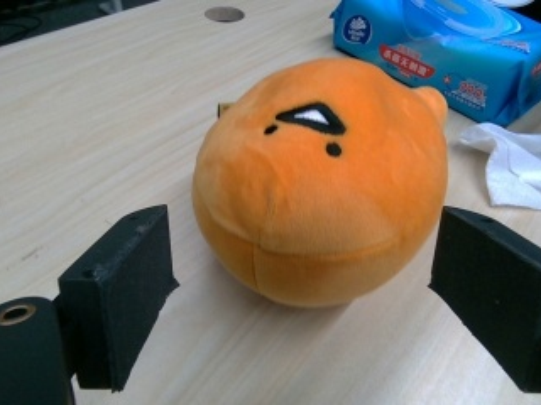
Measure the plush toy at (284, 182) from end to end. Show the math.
True size ≈ 11.2 cm
Edge pixels: (193, 182), (447, 182)
Size in the image = 447 - 193 = 254 px
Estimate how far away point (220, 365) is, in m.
0.182
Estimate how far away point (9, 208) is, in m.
0.236
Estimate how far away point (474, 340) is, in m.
0.199
